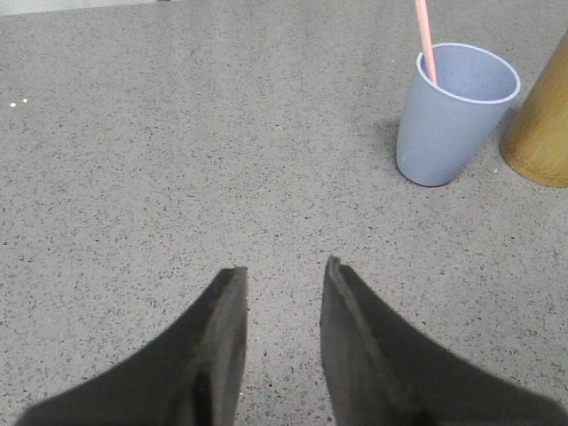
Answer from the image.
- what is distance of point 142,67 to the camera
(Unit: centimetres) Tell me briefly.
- About 48.0 cm from the camera.
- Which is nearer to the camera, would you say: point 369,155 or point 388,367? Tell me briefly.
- point 388,367
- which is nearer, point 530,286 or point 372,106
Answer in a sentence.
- Point 530,286 is closest.
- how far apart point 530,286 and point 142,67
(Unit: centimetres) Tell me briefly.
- Looks like 42.8 cm.
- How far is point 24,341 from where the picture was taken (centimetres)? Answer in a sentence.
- Its depth is about 28.2 cm.
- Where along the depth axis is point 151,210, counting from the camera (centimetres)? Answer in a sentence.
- The camera is 35.6 cm from point 151,210.
